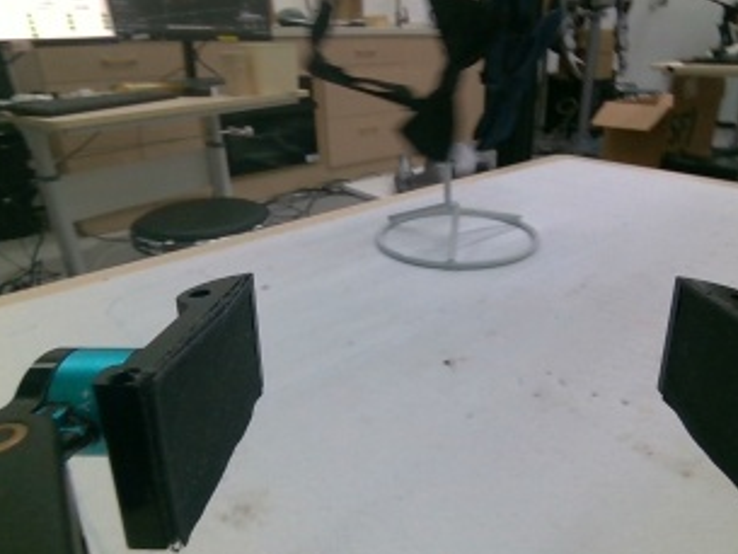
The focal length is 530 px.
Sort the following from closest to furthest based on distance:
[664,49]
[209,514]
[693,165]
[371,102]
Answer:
[209,514] → [693,165] → [371,102] → [664,49]

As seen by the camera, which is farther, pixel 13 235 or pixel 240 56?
pixel 13 235

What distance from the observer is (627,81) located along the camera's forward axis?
146.19 inches

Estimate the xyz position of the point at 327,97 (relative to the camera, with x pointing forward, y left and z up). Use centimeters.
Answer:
(277.1, 20.8, 93.3)

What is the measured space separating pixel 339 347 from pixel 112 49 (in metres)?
2.366

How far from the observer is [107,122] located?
1288mm

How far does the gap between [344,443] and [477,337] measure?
109mm

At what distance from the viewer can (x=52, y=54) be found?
2098 millimetres

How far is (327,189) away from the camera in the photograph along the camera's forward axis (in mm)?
2932

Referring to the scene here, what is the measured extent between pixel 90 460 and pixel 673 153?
7.766 ft

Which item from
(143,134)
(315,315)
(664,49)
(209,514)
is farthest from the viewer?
(664,49)

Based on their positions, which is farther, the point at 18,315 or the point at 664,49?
the point at 664,49

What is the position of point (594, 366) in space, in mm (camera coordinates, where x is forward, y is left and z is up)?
(266, -118, -47)

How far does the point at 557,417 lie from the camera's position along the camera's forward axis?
23.2 cm

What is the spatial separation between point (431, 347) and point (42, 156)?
5.327ft

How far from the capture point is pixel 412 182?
8.769ft

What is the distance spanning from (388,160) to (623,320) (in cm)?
289.2

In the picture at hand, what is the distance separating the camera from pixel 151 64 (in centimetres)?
229.9

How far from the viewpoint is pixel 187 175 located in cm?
198.6

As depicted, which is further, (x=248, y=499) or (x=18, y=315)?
(x=18, y=315)

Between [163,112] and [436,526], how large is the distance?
1.408m

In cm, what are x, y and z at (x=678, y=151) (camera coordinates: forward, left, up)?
(209.6, -129.5, 52.6)

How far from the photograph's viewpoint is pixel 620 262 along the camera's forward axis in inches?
15.23
